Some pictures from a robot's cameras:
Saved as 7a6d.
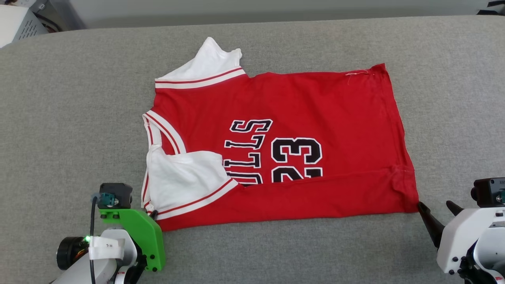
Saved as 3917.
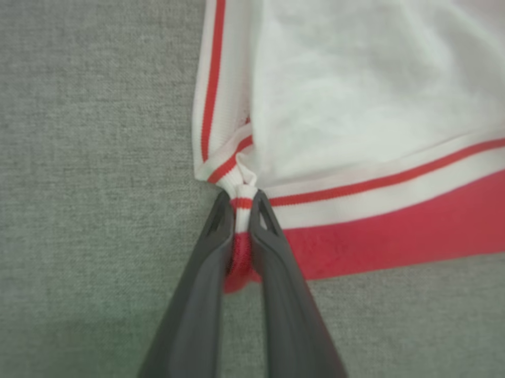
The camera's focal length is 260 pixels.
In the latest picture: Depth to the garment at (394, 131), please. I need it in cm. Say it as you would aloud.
Ten centimetres

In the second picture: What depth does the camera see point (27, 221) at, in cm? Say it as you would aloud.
Eight centimetres

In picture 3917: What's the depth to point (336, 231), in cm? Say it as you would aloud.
Ten centimetres

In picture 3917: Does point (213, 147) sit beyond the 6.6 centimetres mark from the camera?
Yes

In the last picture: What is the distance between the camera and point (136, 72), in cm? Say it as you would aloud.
Nine centimetres

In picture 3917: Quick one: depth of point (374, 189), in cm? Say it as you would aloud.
Ten centimetres

